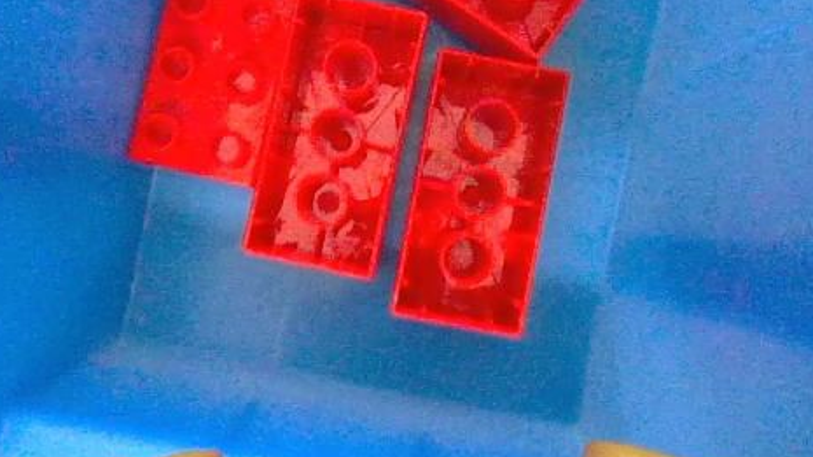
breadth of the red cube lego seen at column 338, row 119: 31 mm.
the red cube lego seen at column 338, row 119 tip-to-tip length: 64 mm.
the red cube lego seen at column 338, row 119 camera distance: 167 mm.
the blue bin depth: 143 mm.
